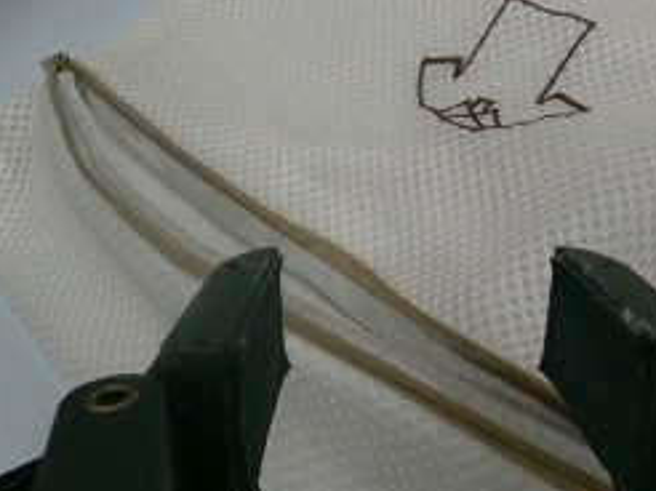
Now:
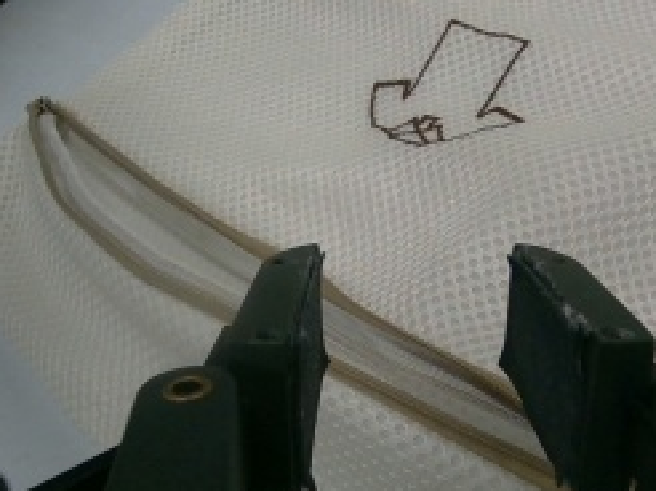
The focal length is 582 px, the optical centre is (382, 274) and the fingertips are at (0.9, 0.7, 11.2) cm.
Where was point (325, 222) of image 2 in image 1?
[368, 208]
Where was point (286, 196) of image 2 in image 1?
[326, 177]
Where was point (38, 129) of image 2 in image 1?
[57, 88]
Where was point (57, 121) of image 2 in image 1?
[76, 80]
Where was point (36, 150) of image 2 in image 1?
[55, 112]
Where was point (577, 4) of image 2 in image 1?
out of view
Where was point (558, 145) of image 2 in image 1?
[632, 140]
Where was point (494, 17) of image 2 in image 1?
out of view
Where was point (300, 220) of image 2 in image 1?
[340, 204]
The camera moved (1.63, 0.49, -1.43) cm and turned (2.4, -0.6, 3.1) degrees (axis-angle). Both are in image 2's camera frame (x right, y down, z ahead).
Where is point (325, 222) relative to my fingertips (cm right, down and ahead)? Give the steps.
In image 1: (368, 208)
Lens distortion: small
Without the rotation = (368, 208) rotated by (-2.4, 0.6, -3.1) degrees = (371, 233)
Parallax in x = 371 - 325 = 46 px
Pixels from centre = 371 - 382 = -11 px
Depth = (focal length · move right - pixels from centre · move ahead) / parallax = (582 · 1.63 - (-11) · (-1.43)) / 46 = (948.66 - 15.73) / 46 = 932.93 / 46 = 20.3 cm
Right of the camera = (x - centre x) · depth / focal length = (325 - 382) · 20.3 / 582 = -2.0 cm
Down from the camera = (y - centre y) · depth / focal length = (222 - 274) · 20.3 / 582 = -1.8 cm
From the fingertips = (right, down, depth) - fingertips = (-2.0, -1.8, 20.3) - (0.9, 0.7, 11.2) = (-2.9, -2.5, 9.1) cm
Would closing now pinch that exact spot? no
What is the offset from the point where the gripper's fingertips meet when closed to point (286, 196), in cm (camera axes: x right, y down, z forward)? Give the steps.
In image 1: (326, 177)
Lens distortion: small
Without the rotation = (326, 177) rotated by (-2.4, 0.6, -3.1) degrees = (328, 205)
Parallax in x = 328 - 286 = 42 px
Pixels from centre = 328 - 382 = -54 px
Depth = (focal length · move right - pixels from centre · move ahead) / parallax = (582 · 1.63 - (-54) · (-1.43)) / 42 = (948.66 - 77.22) / 42 = 871.44 / 42 = 20.7 cm
Right of the camera = (x - centre x) · depth / focal length = (286 - 382) · 20.7 / 582 = -3.4 cm
Down from the camera = (y - centre y) · depth / focal length = (196 - 274) · 20.7 / 582 = -2.8 cm
From the fingertips = (right, down, depth) - fingertips = (-3.4, -2.8, 20.7) - (0.9, 0.7, 11.2) = (-4.3, -3.5, 9.5) cm
Would closing now pinch that exact spot? no
